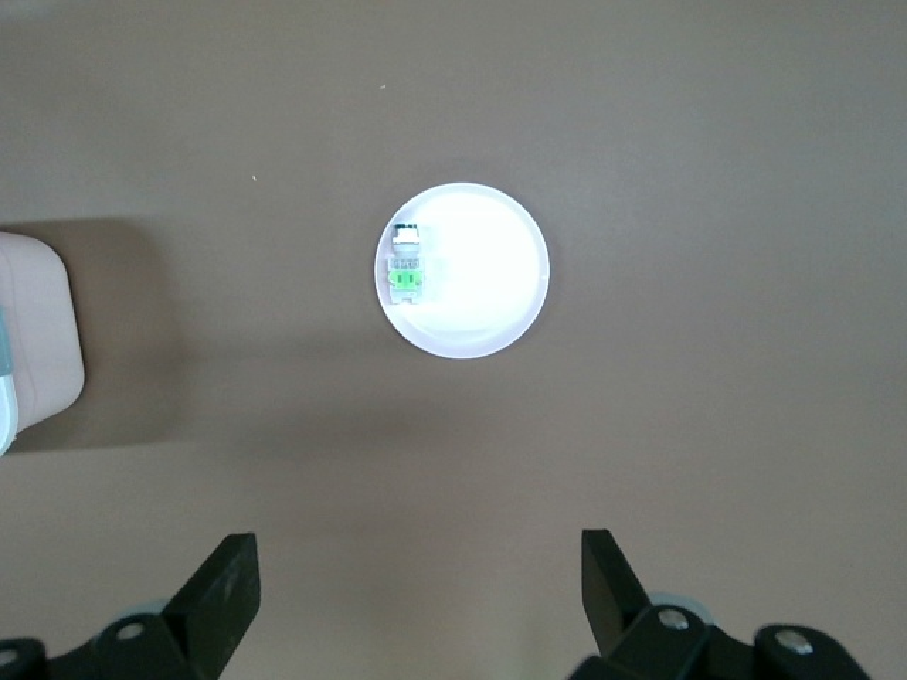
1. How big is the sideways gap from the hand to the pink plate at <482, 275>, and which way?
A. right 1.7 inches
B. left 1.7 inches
A
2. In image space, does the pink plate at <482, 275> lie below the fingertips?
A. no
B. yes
A
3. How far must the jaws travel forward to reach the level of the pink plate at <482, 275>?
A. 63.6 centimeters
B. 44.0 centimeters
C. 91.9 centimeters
B
